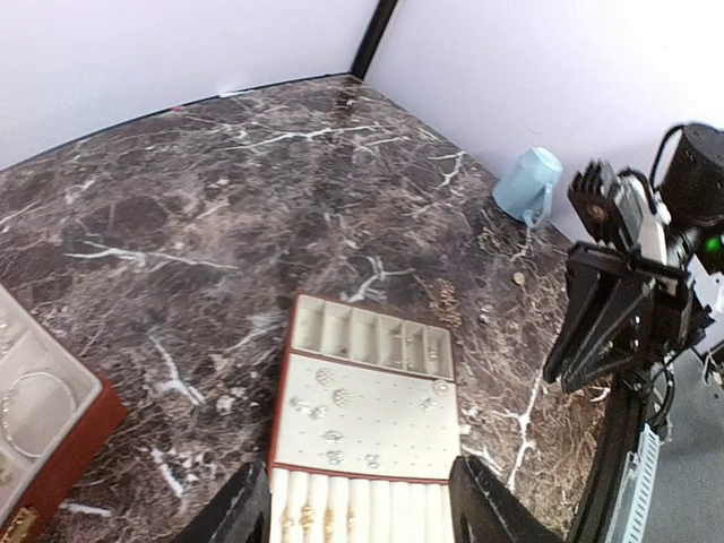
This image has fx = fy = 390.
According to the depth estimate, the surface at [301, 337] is 312 mm from the camera.
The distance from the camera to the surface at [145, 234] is 339 mm.
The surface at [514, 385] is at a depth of 380 mm.
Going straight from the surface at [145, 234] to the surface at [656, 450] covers 688 mm.
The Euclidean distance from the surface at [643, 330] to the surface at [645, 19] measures 585 mm.
